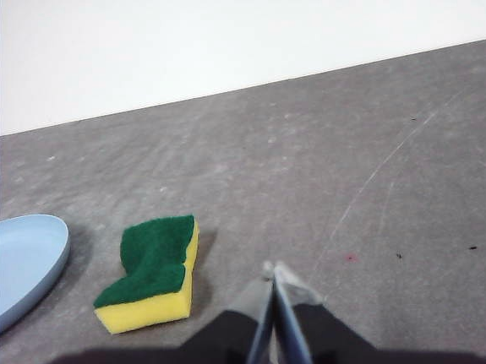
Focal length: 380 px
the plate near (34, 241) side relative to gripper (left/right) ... left
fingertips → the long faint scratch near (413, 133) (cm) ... 37.8
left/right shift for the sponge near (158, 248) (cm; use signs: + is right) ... -9.8
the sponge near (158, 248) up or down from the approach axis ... down
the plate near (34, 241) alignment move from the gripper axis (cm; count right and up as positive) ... (-26.3, -12.0)
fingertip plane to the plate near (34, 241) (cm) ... 26.1
